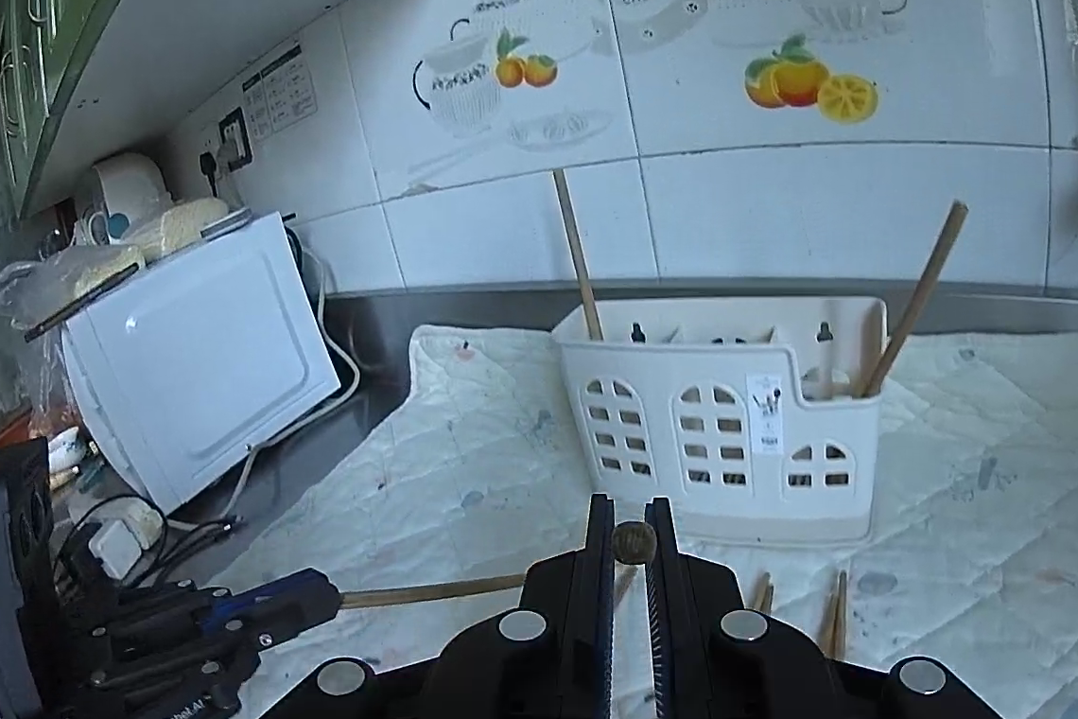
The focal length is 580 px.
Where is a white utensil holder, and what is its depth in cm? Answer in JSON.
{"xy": [720, 405], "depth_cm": 31.9}
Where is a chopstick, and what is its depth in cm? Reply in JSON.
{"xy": [909, 316], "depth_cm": 24.9}
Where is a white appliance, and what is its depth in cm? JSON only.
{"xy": [205, 354], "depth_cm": 51.9}
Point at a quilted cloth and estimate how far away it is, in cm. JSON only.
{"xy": [1051, 546], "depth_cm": 28.3}
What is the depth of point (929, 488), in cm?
36.4
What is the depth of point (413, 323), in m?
0.66
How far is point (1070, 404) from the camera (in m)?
0.35
